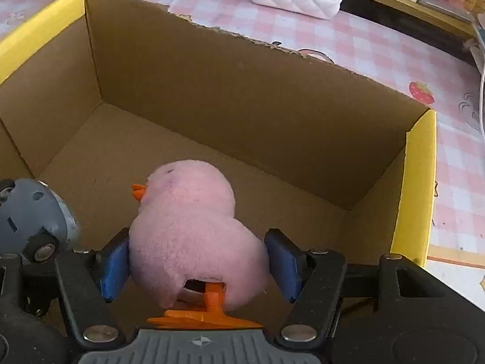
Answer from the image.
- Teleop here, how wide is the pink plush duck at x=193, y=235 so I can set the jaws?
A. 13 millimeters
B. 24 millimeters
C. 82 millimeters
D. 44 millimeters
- D
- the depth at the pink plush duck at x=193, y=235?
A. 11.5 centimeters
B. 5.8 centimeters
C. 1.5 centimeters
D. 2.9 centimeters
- A
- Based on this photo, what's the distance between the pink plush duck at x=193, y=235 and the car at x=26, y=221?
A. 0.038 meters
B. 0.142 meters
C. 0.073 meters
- C
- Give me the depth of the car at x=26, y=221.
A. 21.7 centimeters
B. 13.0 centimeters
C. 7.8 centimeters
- B
